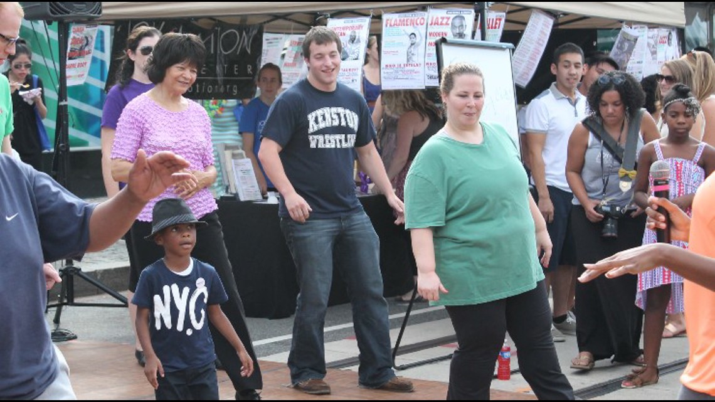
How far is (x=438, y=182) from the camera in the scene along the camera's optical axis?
34.2 feet

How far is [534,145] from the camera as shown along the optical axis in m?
17.1

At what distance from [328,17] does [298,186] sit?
6.65 metres

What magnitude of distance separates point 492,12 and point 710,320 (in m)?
9.92

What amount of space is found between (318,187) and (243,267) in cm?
476

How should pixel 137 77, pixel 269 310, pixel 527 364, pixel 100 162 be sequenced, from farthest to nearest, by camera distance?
pixel 100 162 > pixel 269 310 > pixel 137 77 > pixel 527 364

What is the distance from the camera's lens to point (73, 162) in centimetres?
2866

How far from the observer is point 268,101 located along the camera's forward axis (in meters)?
20.2

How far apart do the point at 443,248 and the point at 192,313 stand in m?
1.34

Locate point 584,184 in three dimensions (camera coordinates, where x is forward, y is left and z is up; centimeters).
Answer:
(1489, -146, 11)

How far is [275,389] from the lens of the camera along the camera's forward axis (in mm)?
13227

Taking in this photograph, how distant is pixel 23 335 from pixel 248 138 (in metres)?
13.7

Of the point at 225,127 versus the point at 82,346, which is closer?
the point at 82,346

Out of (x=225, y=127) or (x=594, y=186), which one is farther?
(x=225, y=127)

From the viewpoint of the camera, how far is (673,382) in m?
13.9

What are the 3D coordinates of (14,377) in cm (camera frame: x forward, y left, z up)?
(639, 95, -49)

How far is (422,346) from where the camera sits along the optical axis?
52.3 feet

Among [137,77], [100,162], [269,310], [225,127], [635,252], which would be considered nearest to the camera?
[635,252]

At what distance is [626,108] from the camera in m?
14.8

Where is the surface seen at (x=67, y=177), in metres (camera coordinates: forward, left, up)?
(16.83, 2.11, 0.17)

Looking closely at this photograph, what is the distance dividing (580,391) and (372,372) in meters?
1.22

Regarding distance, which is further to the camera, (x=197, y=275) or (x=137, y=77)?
(x=137, y=77)

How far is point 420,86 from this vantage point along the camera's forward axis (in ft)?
52.6
